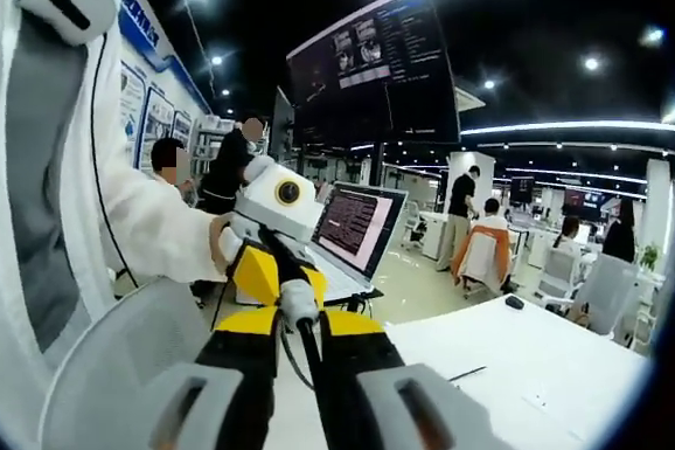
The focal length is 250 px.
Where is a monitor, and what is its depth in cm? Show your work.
Position in the image: (360, 215)
Endpoints: (342, 260), (371, 188)
Size in the image = √((371 − 342)² + (260 − 188)²) = 78 px
Real size ≈ 21.6 cm
Depth = focal length × real size ÷ size in the image = 250 × 21.6 ÷ 78 = 69.2 cm
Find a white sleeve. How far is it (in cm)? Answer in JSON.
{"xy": [160, 233], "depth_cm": 28.5}
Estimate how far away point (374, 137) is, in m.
0.580
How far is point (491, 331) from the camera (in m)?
0.532
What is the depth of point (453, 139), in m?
0.404
